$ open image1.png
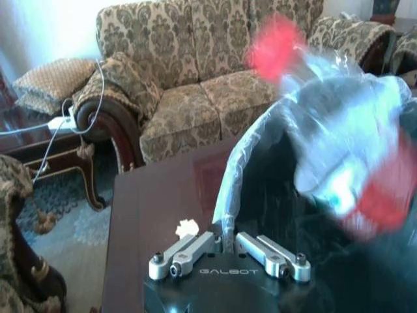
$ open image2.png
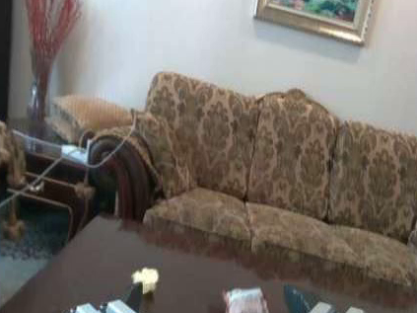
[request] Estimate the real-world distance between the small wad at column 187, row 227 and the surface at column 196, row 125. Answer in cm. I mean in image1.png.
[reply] 76 centimeters
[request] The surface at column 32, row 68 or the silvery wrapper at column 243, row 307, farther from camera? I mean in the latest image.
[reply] the surface at column 32, row 68
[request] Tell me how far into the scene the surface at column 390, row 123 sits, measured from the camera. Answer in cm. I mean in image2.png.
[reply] 239 centimeters
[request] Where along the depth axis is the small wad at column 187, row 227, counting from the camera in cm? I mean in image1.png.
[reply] 68 centimeters
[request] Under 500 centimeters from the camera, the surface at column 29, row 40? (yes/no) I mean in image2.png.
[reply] yes
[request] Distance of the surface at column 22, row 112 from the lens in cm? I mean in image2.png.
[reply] 247 centimeters
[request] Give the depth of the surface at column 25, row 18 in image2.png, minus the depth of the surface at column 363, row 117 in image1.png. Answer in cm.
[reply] 222 centimeters
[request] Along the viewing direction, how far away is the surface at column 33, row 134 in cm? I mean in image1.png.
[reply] 132 centimeters
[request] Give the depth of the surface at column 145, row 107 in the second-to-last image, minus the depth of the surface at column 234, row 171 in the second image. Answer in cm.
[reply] -70 centimeters
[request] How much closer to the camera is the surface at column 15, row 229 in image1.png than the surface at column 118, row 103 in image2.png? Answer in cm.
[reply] 167 centimeters
